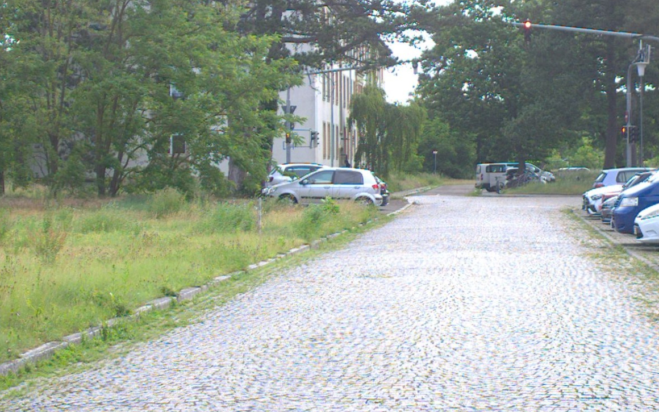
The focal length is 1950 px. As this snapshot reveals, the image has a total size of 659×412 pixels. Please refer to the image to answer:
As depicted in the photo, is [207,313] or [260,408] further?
[207,313]

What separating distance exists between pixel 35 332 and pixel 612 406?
5875 mm

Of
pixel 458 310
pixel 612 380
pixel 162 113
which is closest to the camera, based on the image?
pixel 612 380

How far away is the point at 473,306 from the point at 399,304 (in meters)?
1.04

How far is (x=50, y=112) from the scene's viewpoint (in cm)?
5828

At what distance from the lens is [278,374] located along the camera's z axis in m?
14.2

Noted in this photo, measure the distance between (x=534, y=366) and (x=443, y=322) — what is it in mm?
3808

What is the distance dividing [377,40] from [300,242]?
151 ft

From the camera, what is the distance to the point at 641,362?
587 inches

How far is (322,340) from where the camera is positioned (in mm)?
16868

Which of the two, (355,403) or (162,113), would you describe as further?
(162,113)

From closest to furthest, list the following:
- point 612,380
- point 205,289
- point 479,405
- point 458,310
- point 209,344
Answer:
1. point 479,405
2. point 612,380
3. point 209,344
4. point 458,310
5. point 205,289

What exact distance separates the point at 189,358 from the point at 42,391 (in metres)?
2.19

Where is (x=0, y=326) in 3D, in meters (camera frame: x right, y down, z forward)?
(-2.75, 1.00, 16.28)

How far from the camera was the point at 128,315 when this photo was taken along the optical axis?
19.6 meters

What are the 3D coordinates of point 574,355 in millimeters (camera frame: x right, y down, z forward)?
(1905, 1156, 15120)

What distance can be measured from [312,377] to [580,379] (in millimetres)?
1921

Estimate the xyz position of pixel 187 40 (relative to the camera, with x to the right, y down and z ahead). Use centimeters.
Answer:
(-434, -501, 5946)

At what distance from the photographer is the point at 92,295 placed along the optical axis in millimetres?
19721

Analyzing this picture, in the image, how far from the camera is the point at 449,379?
13.5 meters

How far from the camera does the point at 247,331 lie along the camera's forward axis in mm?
18236

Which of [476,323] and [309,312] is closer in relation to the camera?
[476,323]

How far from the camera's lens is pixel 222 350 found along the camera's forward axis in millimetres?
16306
